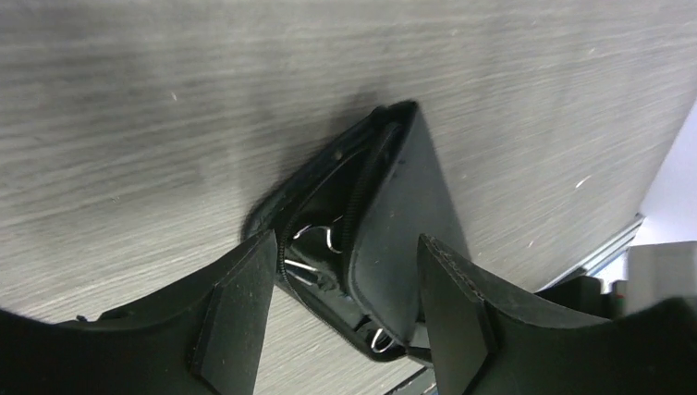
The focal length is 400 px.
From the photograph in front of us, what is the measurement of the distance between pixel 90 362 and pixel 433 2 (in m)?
0.191

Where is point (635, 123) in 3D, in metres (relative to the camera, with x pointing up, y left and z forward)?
(0.083, -0.321, 0.437)

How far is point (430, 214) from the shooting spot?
222mm

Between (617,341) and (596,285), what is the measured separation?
17.3cm

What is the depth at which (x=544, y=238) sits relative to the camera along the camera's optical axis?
1.413ft

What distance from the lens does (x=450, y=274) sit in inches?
3.88

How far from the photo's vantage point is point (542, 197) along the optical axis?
1.227 feet

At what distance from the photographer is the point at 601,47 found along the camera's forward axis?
1.009 ft

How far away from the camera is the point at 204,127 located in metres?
0.149

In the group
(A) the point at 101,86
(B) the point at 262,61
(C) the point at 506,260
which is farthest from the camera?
(C) the point at 506,260

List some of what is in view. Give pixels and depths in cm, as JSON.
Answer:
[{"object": "pouch", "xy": [402, 208], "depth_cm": 19.2}]

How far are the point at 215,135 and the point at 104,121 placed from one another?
37mm

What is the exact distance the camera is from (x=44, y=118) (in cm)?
11.8

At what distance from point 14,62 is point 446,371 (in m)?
0.143

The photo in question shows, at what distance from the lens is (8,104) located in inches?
4.41

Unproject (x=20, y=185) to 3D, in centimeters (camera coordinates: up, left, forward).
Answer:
(0.4, 10.1, 12.3)

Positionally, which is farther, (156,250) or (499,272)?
(499,272)
